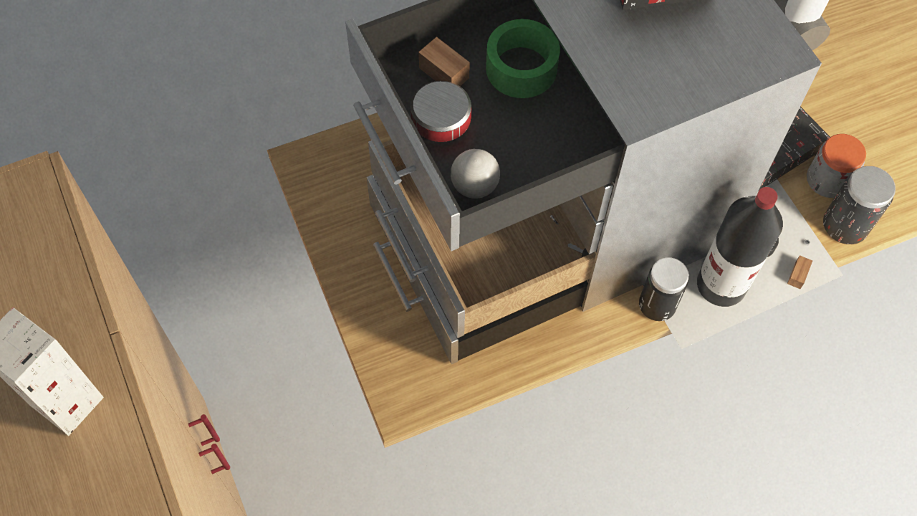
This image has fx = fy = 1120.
Can you estimate how far the jar located at (835,164) is from the bottle located at (740,248)? No need to be exact.
Answer: 0.3 m
Work out how far the point at (579,21) is from the camera's viewpoint. No need to be exact.
Answer: Its depth is about 1.5 m.
Hey, which is nearer the camera, the point at (255,199) or the bottle located at (740,248)?
Answer: The bottle located at (740,248).
Does the point at (678,136) or the block located at (799,272) sit farther from the camera?
Answer: That would be the block located at (799,272).
